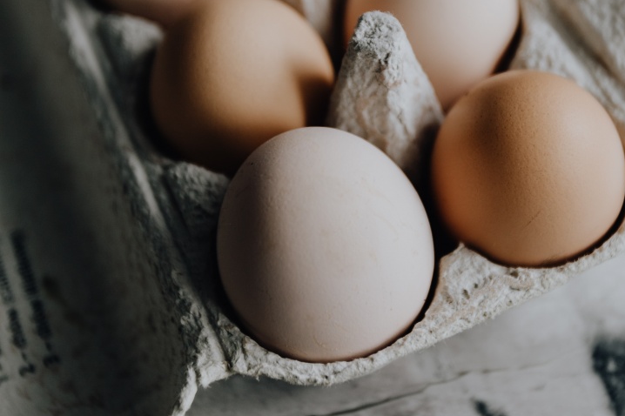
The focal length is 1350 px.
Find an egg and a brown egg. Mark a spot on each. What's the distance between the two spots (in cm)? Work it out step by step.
Egg: pixel (324, 247), depth ≈ 29.3 cm
Brown egg: pixel (528, 169), depth ≈ 30.5 cm
Offset in the image plane ≈ 4.9 cm
Depth offset = 30.5 - 29.3 = 1.2 cm
Distance = √(offset in the image plane² + depth offset²) = √(4.9² + 1.2²) = 5.0 cm
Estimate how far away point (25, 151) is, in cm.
39.0
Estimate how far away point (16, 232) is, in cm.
36.9
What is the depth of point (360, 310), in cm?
29.6
